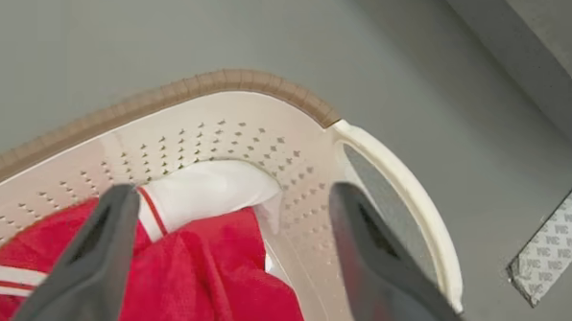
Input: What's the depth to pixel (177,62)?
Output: Close to 40.7 cm.
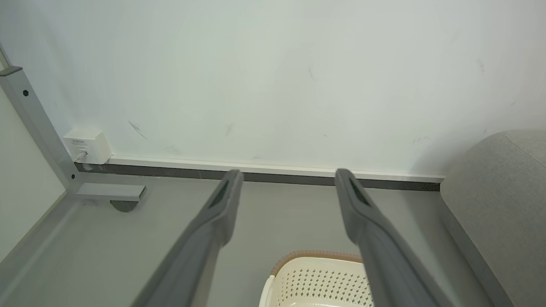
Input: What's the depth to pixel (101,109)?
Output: Close to 64.8 cm.
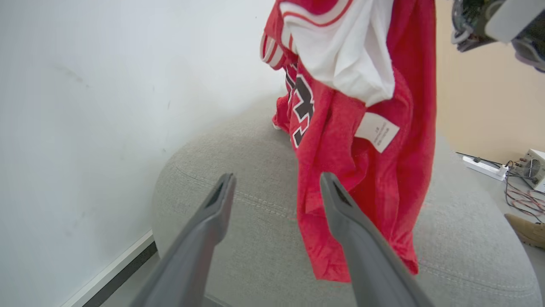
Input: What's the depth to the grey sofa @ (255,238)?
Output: Close to 26.4 cm.
